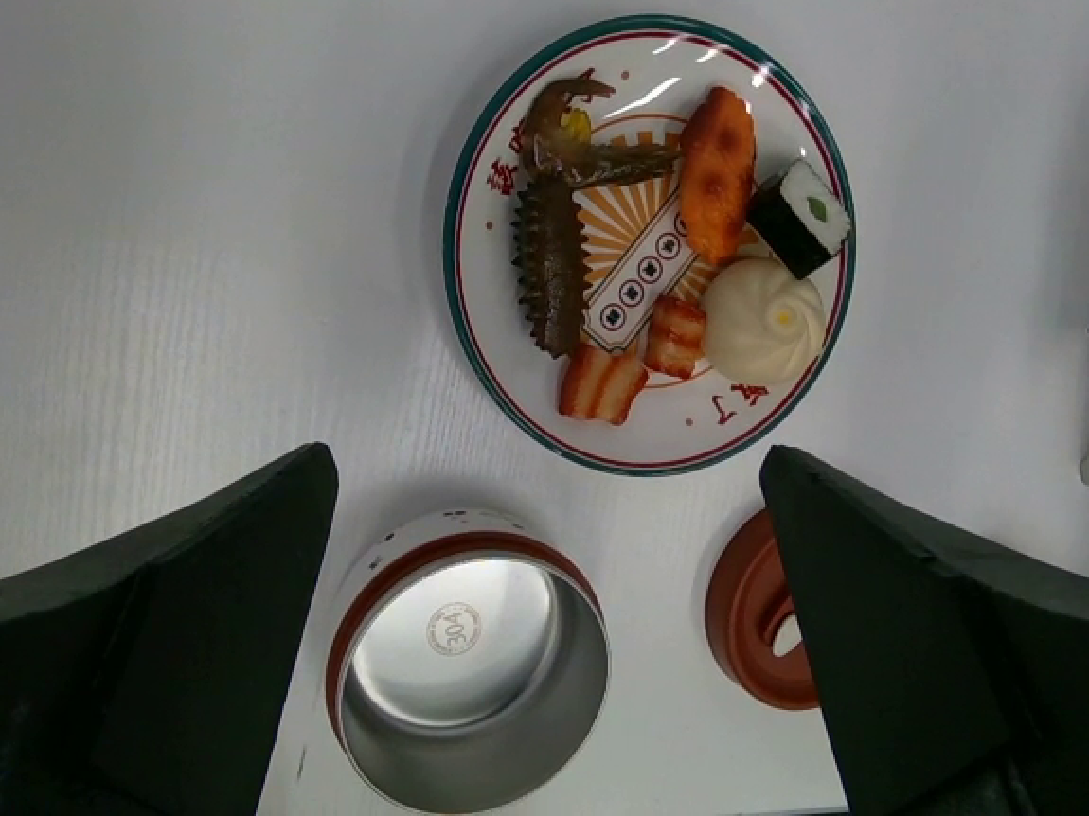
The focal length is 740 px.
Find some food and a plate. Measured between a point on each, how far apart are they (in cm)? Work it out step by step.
Food: pixel (764, 334), depth ≈ 32.1 cm
Plate: pixel (660, 59), depth ≈ 31.7 cm
Gap across the image ≈ 12.7 cm
Depth gap = 32.1 − 31.7 = 0.4 cm
Total distance = √(gap across the image² + depth gap²) = √(12.7² + 0.4²) = 12.7 cm
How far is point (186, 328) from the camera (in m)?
0.285
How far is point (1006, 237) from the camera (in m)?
0.414
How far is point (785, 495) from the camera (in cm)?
13.7
